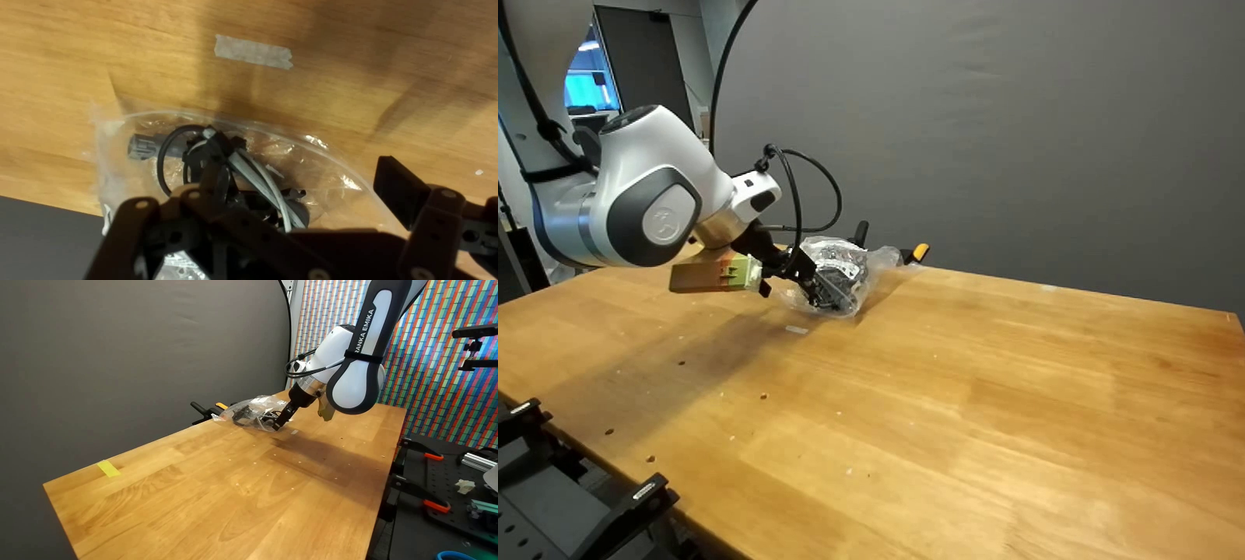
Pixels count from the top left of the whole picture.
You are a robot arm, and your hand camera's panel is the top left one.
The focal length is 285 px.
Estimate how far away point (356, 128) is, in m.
0.18
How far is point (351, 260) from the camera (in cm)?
8.3
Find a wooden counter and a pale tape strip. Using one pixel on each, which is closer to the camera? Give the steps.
Wooden counter: pixel (58, 78), depth ≈ 18.3 cm
Pale tape strip: pixel (252, 51), depth ≈ 14.5 cm
Comparison: 14.5 < 18.3
Closer to the camera: pale tape strip
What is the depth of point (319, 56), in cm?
14.2
